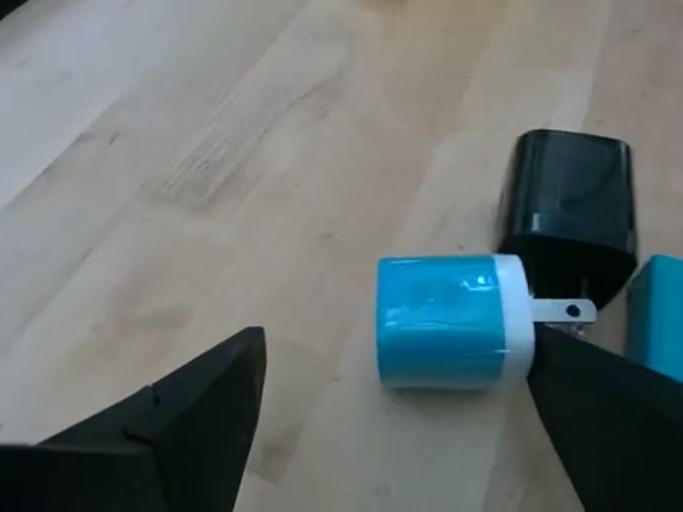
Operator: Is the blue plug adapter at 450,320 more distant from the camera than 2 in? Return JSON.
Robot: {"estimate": true}
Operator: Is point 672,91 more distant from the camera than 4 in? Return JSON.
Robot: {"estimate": true}
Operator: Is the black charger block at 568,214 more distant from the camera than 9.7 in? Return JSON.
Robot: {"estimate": false}
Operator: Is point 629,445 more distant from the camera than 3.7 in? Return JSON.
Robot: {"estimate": false}
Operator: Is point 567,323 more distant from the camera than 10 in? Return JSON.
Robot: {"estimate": false}
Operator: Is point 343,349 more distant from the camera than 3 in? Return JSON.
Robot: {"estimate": true}
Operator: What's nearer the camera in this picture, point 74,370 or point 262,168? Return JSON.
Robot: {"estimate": "point 74,370"}
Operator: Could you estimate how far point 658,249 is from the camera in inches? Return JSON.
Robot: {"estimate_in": 5.5}
